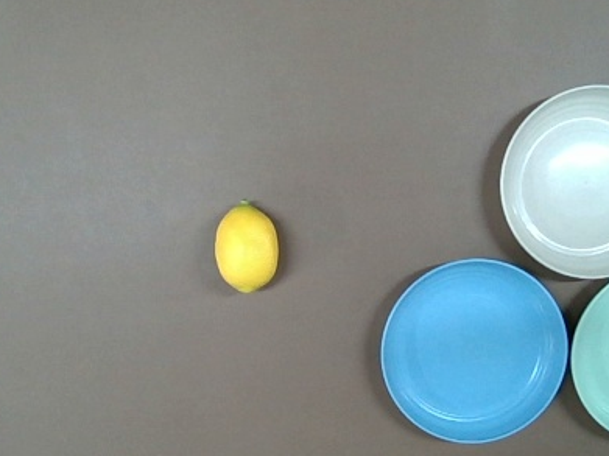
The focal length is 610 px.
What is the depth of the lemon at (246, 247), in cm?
61.0
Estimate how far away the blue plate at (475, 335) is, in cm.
64.6
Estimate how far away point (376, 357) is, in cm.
65.5
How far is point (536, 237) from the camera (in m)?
0.63
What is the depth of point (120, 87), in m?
0.63
